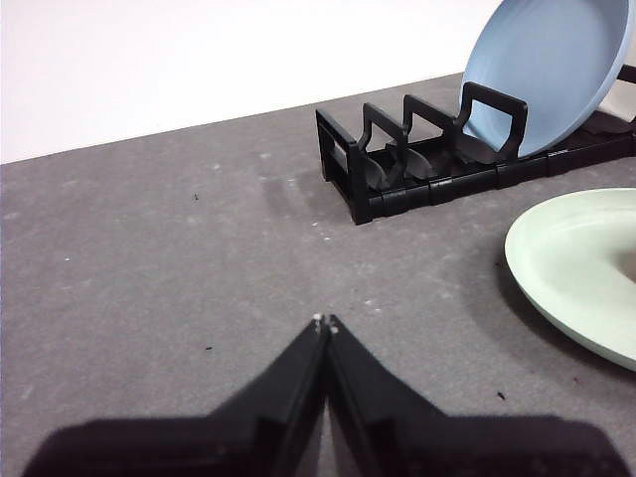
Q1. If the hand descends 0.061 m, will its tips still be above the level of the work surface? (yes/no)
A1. Yes

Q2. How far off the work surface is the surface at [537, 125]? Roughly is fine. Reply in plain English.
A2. Its height is 0.05 m.

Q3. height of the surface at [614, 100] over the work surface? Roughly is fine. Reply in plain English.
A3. Its height is 0.04 m.

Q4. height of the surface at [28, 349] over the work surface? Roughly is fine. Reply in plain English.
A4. It's 0.00 m up.

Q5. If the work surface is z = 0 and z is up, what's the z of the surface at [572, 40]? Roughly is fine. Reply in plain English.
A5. It's 0.12 m up.

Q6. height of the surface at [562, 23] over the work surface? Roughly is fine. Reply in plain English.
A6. It's 0.13 m up.

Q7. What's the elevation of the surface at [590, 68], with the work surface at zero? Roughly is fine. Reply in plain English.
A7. It's 0.10 m up.

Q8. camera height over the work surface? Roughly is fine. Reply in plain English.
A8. It's 0.21 m up.

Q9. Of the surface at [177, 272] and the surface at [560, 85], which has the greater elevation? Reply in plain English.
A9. It's the surface at [560, 85].

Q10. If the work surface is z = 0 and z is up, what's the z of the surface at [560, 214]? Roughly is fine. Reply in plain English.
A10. It's 0.02 m up.

